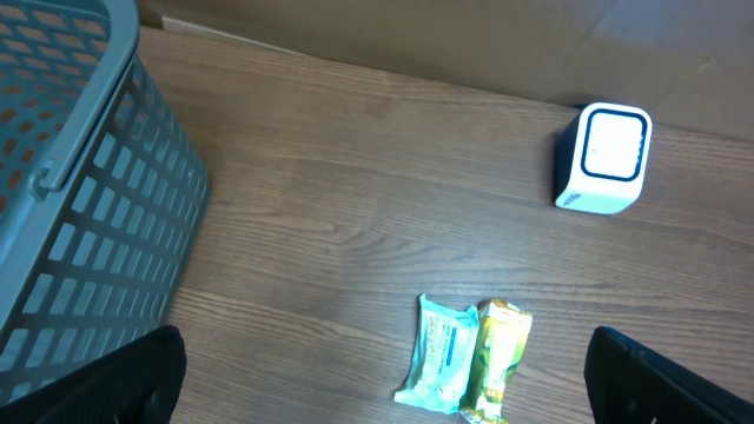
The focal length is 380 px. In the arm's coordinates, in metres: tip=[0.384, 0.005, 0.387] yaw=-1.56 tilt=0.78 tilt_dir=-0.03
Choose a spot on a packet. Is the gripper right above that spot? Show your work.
Packet: at (432, 392)
Going straight down, the gripper lands at: (364, 342)
Offset right in the image ≈ 0.077 m
Offset up in the image ≈ -0.053 m
Image right, in the arm's axes = (cos(yaw), sin(yaw)) = (cos(-1.56), sin(-1.56)) = (0.011, -1.000)
Image up, in the arm's axes = (-sin(yaw), cos(yaw)) = (1.000, 0.011)
Move = offset right × image right + offset up × image up = 0.077 × (0.011, -1.000) + (-0.053) × (1.000, 0.011) = (-0.052, -0.078) m
Target = tip + move = (0.384, 0.005) + (-0.052, -0.078) = (0.332, -0.073) m
Distance to move = √((-0.052)² + (-0.078)²) = 0.094 m
Lined up (within 0.02 m)? 0.094 ≥ 0.02, so no
